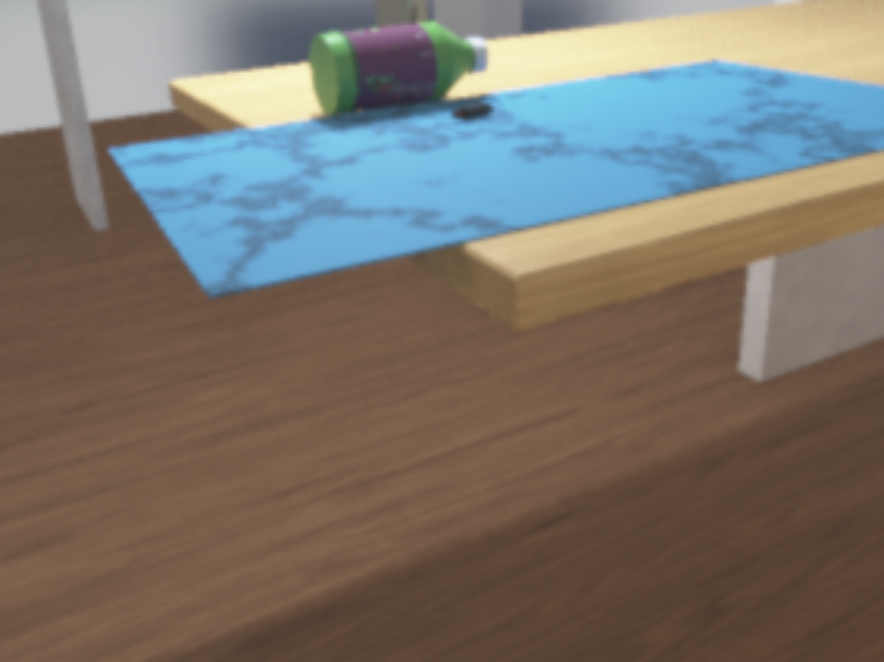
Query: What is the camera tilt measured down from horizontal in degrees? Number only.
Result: 26
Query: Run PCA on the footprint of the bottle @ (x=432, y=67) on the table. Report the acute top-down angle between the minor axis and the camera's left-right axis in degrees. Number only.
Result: 63
